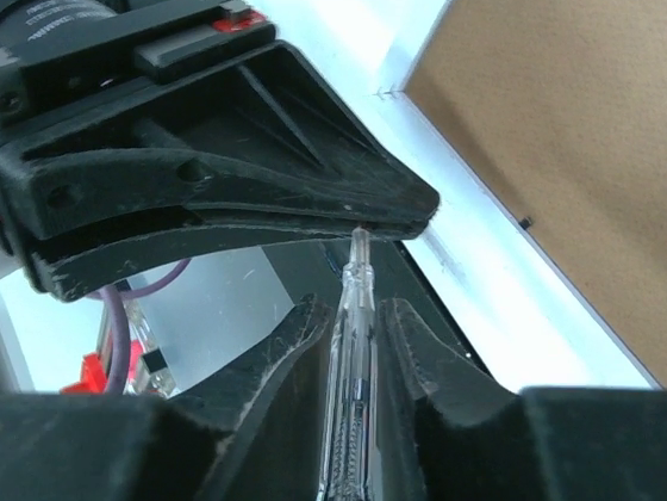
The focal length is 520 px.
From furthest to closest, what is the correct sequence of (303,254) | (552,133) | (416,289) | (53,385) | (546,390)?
1. (53,385)
2. (303,254)
3. (416,289)
4. (552,133)
5. (546,390)

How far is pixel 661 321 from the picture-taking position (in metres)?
0.188

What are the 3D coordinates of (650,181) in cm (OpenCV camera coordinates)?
(11.4, -2.4, 17.7)

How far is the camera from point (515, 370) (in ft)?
0.872

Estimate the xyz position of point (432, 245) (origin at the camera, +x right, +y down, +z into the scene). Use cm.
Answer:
(5.6, -0.3, 28.8)

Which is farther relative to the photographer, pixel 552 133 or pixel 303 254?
pixel 303 254

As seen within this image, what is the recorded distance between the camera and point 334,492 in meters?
0.105

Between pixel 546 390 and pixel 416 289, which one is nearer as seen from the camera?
pixel 546 390

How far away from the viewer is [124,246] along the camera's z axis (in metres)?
0.157

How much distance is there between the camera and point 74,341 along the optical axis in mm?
2289

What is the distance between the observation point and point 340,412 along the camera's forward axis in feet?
0.385

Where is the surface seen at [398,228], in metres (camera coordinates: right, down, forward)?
(0.023, -0.008, 0.178)

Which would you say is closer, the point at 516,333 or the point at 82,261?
the point at 82,261

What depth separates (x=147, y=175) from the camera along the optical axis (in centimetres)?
14.1

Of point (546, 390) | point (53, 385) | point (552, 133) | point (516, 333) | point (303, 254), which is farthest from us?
point (53, 385)

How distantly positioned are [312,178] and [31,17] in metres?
0.099

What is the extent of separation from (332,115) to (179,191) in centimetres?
6.3

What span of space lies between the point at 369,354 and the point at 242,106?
0.095m

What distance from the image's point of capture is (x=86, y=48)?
140 millimetres

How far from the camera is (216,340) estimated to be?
57.6 cm

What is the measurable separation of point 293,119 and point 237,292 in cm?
34.4

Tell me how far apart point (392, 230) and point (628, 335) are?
108mm

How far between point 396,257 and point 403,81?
108 mm
